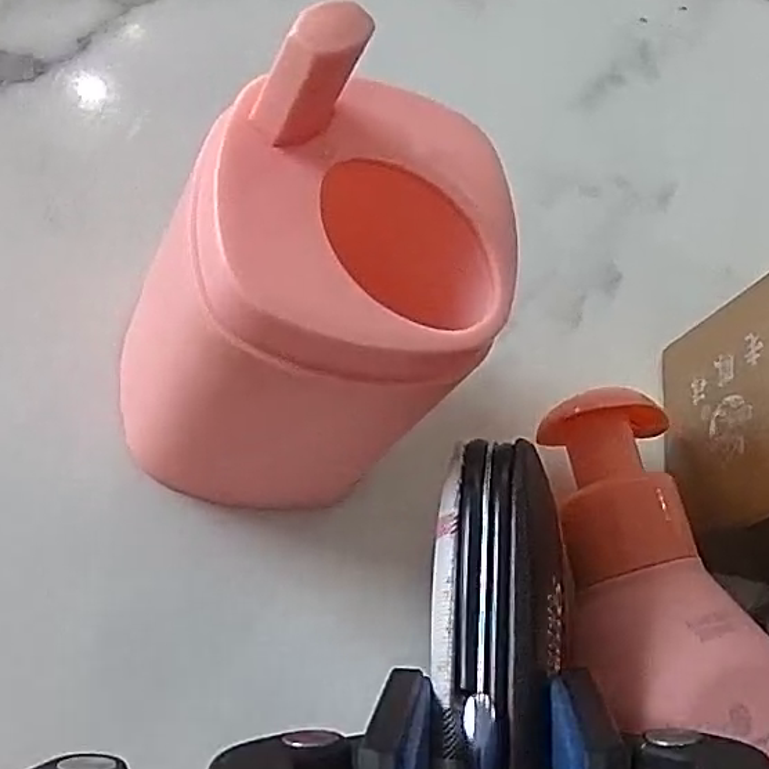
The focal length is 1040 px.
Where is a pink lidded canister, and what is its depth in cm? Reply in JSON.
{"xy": [318, 300], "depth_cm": 14.4}
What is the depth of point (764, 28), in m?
0.354
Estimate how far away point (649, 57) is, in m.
0.313
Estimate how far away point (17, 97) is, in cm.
20.7
